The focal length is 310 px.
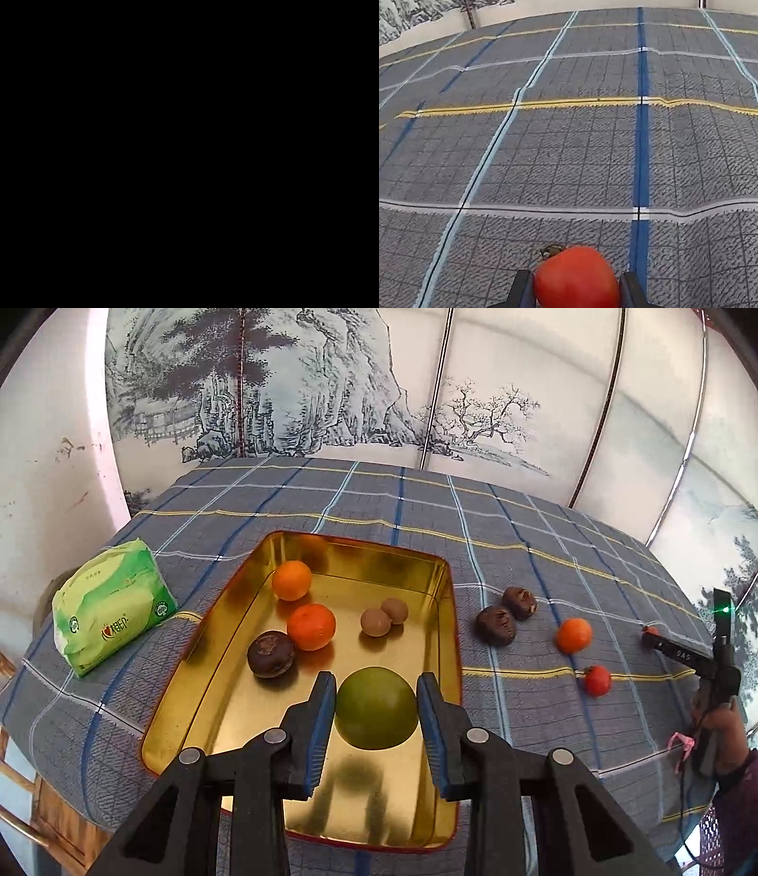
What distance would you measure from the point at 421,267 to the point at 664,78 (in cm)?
24.2

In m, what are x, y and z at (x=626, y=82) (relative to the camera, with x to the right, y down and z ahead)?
(0.051, -0.063, 0.267)

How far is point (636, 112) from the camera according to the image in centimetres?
22.9

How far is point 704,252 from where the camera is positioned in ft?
0.43

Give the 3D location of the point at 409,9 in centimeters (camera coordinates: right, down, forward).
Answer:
(-37.0, -35.4, 61.2)

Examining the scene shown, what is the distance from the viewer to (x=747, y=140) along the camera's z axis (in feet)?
0.62

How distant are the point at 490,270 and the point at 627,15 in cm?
41.9

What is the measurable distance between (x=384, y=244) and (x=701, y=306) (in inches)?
7.20

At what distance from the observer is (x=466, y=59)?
39.1 centimetres

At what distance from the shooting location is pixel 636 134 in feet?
0.69

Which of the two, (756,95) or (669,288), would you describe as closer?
(669,288)

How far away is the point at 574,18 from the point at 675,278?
0.43 meters

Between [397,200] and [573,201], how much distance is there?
0.418ft

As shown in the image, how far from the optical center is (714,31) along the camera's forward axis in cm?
36.5

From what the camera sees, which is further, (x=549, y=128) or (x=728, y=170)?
(x=549, y=128)

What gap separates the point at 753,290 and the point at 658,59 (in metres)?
0.25

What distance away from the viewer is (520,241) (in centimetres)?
15.6

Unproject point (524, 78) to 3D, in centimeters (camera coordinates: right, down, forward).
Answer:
(-4.4, -7.7, 30.6)

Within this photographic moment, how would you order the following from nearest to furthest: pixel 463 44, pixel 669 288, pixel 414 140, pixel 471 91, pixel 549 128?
pixel 669 288 < pixel 549 128 < pixel 414 140 < pixel 471 91 < pixel 463 44

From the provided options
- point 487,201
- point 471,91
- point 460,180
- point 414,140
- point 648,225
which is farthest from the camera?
point 471,91

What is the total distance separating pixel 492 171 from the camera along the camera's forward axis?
20.3 cm

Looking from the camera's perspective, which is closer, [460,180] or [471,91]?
[460,180]

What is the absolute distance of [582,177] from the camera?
18.5 cm
